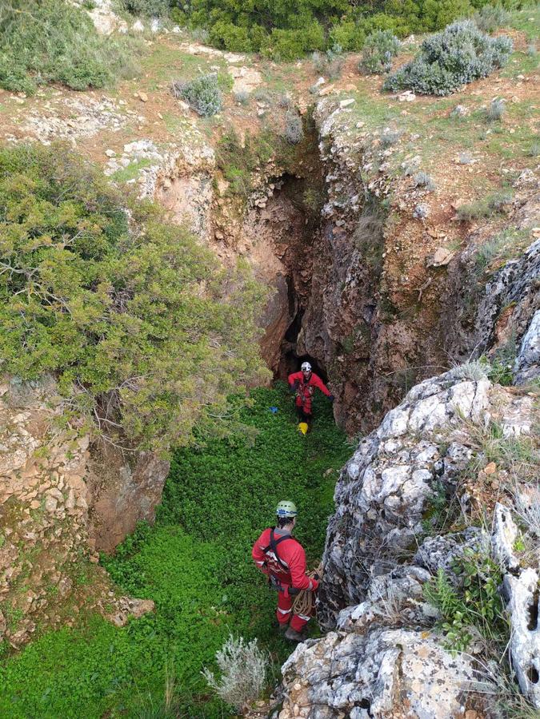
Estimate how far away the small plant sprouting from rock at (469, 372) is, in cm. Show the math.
Edge pixels: (448, 373), (489, 369)
True size ≈ 39.2 cm
Apparent size = √((489 - 448)² + (373 - 369)²) = 41 px
Focal length ≈ 460 px
Distance from the camera = focal length × true size / apparent size = 460 × 39.2 / 41 = 439.8 cm
